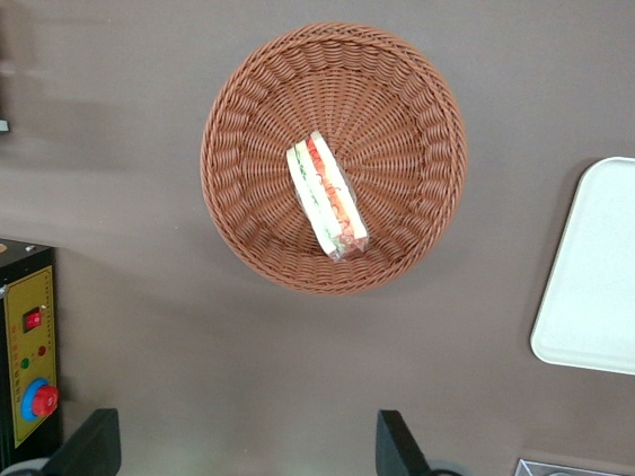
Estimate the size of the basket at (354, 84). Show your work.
Actual span ≈ 29.2 cm
Opposite edges: (333, 24), (333, 293)
Span in the image = 293 - 24 = 269 px
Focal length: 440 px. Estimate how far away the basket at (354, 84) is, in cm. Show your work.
Depth = focal length * actual span / span in the image = 440 * 29.2 / 269 = 47.8 cm
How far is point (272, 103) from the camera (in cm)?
50.8
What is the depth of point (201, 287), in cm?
59.9
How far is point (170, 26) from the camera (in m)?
0.505
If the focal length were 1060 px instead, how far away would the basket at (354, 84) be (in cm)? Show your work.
Depth = focal length * actual span / span in the image = 1060 * 29.2 / 269 = 115.1 cm
